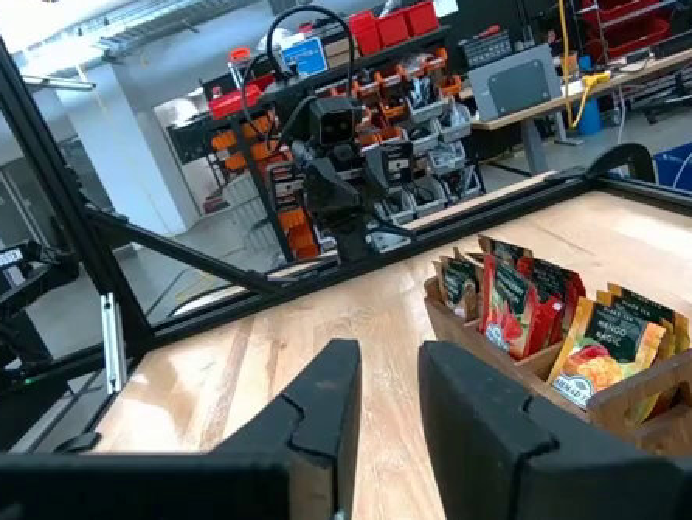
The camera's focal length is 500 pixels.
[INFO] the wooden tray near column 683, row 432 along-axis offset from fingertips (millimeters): 121
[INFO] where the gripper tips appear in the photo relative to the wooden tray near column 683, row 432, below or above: above
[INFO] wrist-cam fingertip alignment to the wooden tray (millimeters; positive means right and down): [+172, +121]
